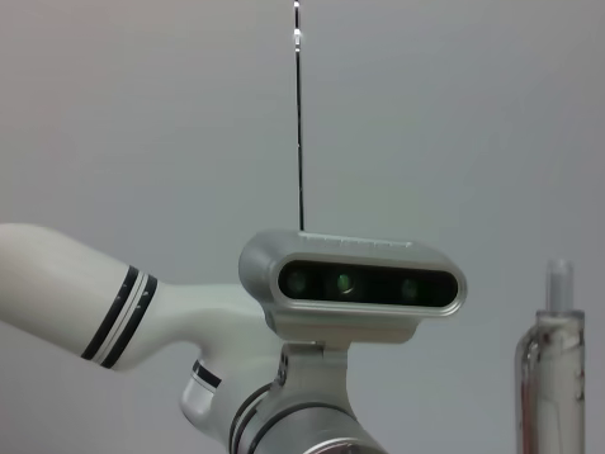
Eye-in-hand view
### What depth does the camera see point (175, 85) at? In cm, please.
Approximately 75.7 cm

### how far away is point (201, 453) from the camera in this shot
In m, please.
Approximately 0.780 m

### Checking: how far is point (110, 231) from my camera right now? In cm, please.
Approximately 76.1 cm

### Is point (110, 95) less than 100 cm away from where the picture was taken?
Yes

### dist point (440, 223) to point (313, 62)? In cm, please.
Approximately 20.6 cm

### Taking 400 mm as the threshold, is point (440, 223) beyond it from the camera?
Yes

